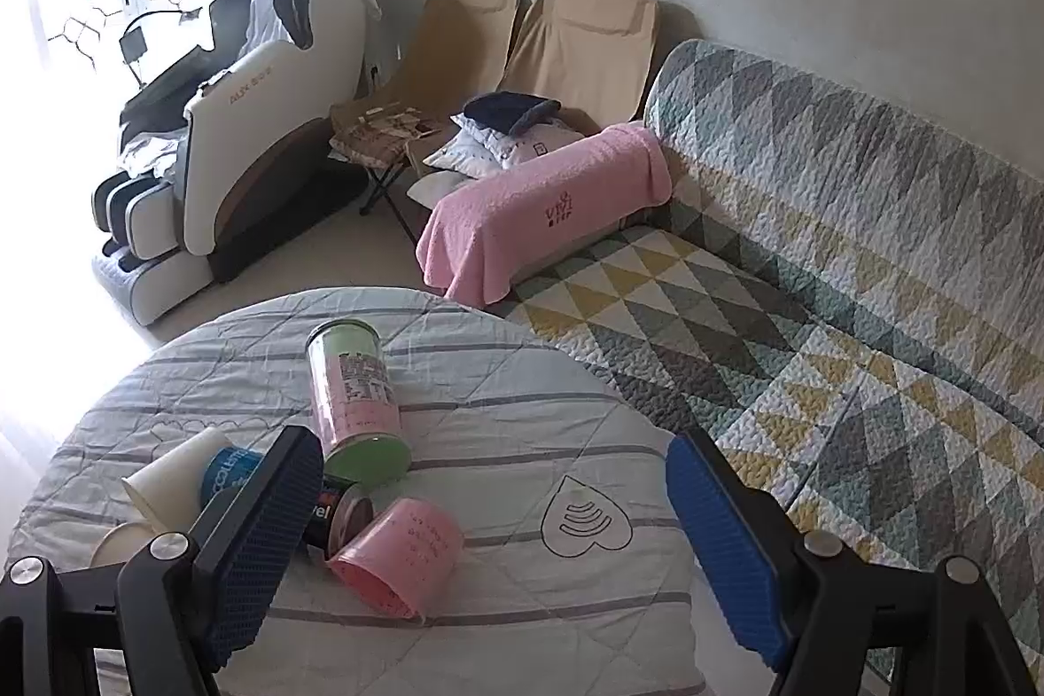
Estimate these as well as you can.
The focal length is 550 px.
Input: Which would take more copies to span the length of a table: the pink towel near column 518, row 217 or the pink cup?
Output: the pink cup
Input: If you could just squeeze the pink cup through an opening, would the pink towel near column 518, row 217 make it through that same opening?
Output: no
